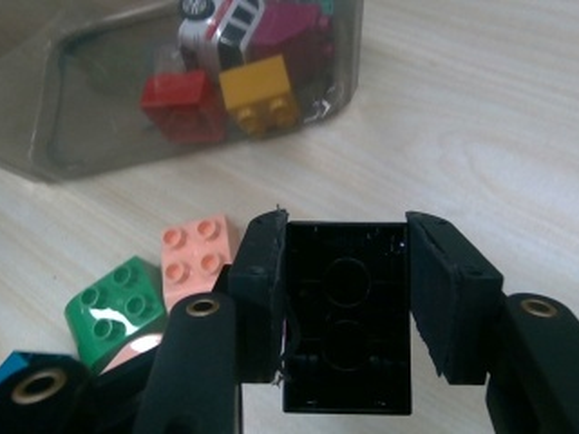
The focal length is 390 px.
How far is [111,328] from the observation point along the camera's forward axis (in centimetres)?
16.6

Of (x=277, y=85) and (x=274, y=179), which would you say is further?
(x=274, y=179)

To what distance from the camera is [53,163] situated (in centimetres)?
20.8

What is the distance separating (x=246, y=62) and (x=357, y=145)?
70 millimetres

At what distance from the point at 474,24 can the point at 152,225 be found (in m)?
0.21

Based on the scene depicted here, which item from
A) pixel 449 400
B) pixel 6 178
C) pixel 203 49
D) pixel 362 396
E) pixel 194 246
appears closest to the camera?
pixel 362 396

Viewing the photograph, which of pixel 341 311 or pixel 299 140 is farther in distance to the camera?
pixel 299 140

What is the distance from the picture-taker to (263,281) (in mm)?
75

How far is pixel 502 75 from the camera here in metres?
0.20

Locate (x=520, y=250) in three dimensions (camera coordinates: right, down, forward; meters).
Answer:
(0.102, 0.015, 0.168)

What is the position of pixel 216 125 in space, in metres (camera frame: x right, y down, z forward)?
(-0.037, -0.046, 0.201)

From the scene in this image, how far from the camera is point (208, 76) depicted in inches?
7.82

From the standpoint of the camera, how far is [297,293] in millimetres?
100

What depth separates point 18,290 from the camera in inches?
8.28

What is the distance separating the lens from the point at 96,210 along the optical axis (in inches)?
8.66

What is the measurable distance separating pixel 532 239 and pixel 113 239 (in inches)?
8.06

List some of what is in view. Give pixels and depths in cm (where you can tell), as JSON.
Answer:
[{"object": "yellow brick", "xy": [259, 89], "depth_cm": 18.4}, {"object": "red brick", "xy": [183, 103], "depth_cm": 19.0}, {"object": "blue brick", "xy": [15, 367]}, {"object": "black brick", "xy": [346, 317], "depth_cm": 9.7}, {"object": "toy car", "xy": [218, 22], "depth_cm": 19.7}, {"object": "pink brick", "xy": [198, 252], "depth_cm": 17.6}]

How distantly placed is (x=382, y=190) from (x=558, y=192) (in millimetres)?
80
